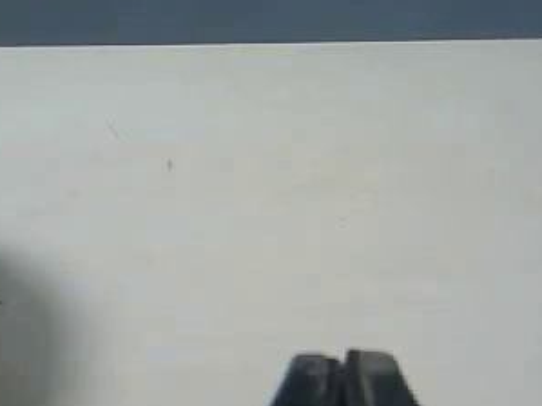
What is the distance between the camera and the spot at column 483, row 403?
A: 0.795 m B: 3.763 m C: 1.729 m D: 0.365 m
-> D
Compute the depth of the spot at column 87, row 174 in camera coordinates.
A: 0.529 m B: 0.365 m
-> A
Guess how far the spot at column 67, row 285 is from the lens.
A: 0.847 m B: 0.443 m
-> B
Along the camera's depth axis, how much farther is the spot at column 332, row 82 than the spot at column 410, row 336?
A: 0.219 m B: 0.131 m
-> A
